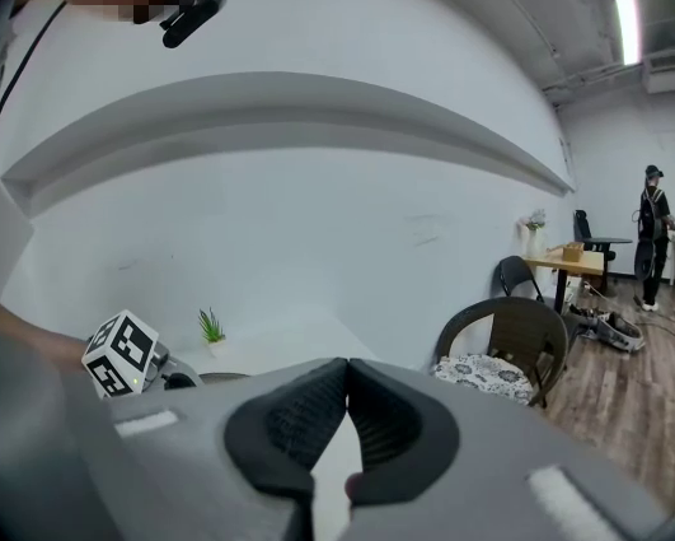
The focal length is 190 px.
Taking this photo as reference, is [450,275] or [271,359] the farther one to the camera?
[450,275]

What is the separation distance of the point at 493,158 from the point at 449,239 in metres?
0.781

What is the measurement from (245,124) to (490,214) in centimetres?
129.6

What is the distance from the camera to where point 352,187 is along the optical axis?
632mm

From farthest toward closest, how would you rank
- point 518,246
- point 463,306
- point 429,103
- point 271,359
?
point 518,246 → point 463,306 → point 429,103 → point 271,359

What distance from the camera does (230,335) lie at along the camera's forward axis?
1.819 ft

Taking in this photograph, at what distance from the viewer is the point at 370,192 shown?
657 mm

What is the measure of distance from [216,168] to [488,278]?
4.652 ft

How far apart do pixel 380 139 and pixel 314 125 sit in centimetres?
26.3

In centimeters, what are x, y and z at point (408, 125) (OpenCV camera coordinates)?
(30.4, -63.2, 67.7)

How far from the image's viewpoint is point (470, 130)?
2.262 ft

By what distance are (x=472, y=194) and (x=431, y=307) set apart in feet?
2.149

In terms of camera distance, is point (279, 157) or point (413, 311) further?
point (413, 311)

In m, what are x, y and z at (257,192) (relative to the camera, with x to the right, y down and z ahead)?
(-0.244, -0.232, 0.535)

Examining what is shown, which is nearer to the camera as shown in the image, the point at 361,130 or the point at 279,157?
the point at 279,157

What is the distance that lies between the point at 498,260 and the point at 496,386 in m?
0.797

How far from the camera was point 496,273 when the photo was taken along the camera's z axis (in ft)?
3.283

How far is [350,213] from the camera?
64.0cm

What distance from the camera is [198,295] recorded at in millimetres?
512

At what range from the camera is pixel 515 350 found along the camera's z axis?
25.18 inches

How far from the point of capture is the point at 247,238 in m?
0.542

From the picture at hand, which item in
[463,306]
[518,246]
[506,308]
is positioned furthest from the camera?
[518,246]

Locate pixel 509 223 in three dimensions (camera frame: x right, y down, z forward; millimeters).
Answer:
(1192, -320, 1027)
